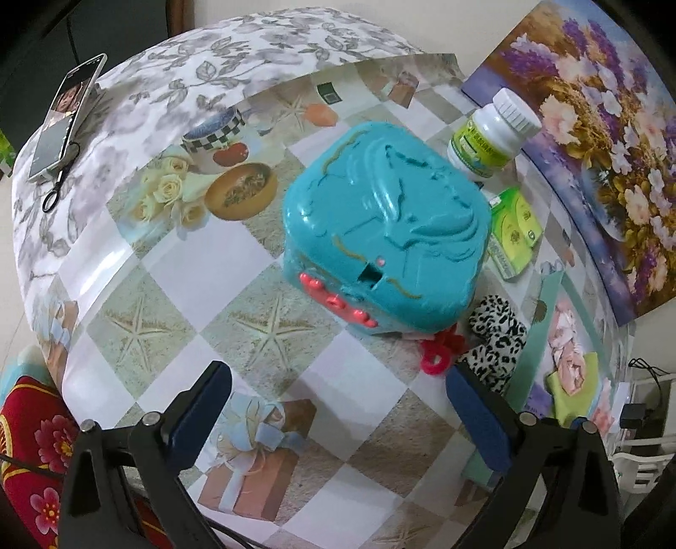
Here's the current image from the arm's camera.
Estimate the distance that separates the surface at x=177, y=210 and the surface at x=163, y=330.
(a) 7.8 centimetres
(b) 12.2 centimetres
(c) 5.0 centimetres

a

Tell me how far into the scene the surface at x=177, y=210 sits, measured from the camera.
(a) 62.4 centimetres
(b) 14.2 centimetres
(c) 29.7 centimetres

b

How far from the camera would you say the surface at x=463, y=466 is?
(a) 15.9 centimetres
(b) 7.9 centimetres

a

